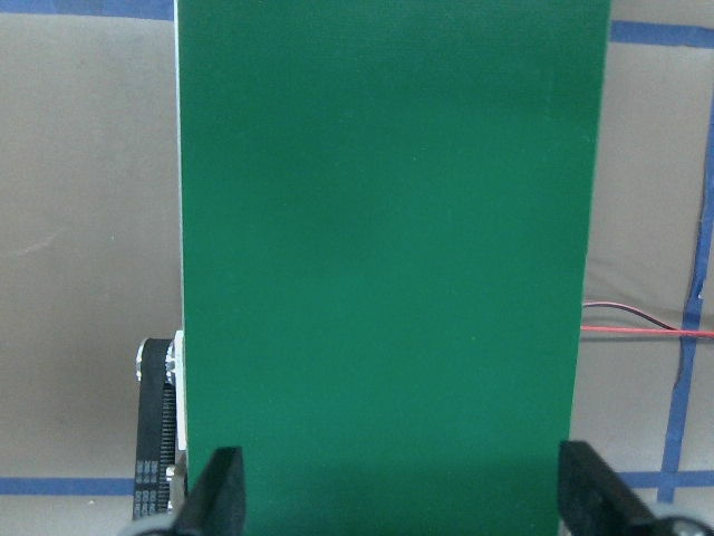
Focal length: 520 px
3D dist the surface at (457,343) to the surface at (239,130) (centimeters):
11.1
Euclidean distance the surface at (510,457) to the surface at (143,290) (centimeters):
18.7
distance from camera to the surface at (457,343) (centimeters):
19.6
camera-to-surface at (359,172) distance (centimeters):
18.4
